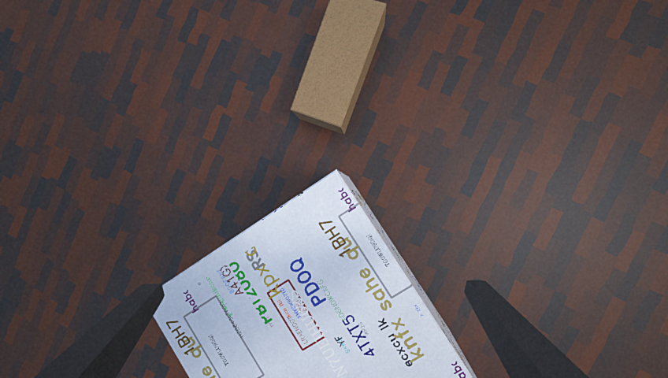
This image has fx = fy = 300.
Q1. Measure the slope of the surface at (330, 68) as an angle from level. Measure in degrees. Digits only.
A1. 0

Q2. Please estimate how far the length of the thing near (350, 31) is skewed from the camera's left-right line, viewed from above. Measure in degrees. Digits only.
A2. 70

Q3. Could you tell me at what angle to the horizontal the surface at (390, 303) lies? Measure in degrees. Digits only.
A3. 0

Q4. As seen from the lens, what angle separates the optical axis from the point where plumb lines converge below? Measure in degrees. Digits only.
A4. 7

